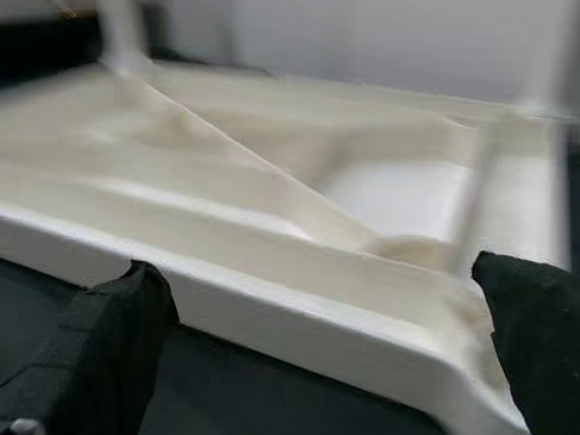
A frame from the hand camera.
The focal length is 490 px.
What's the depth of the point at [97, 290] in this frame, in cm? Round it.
~8 centimetres.
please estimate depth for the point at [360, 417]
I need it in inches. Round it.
~7 inches.
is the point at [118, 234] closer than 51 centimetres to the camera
Yes.
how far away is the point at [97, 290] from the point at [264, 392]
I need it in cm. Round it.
~12 centimetres.
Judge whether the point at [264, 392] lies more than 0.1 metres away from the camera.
Yes.
